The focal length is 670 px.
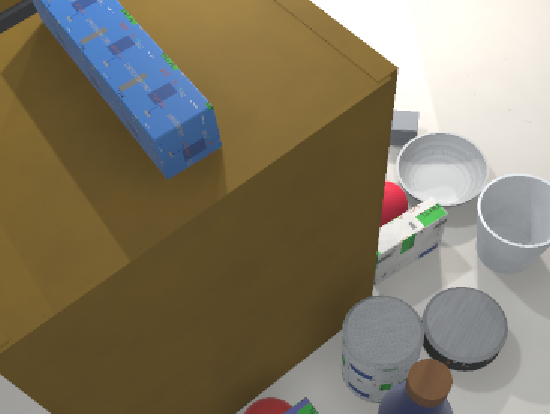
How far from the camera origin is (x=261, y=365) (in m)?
0.640

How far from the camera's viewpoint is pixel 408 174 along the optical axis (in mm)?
824

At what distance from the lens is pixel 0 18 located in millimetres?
566

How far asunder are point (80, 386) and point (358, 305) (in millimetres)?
281

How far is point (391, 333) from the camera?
607mm

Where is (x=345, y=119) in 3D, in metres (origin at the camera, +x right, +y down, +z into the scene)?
(0.045, -0.056, 0.441)

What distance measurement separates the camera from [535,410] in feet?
2.187

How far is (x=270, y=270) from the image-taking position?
1.691 ft

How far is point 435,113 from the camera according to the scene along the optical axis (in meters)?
0.885

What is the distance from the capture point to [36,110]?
456 mm

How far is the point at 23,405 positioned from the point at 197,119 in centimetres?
47.0

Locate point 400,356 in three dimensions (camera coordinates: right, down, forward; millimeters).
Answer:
(112, 133, 594)

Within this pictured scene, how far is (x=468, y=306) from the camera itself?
2.284 ft

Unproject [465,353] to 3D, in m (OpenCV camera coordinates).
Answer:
(0.190, 0.146, 0.669)
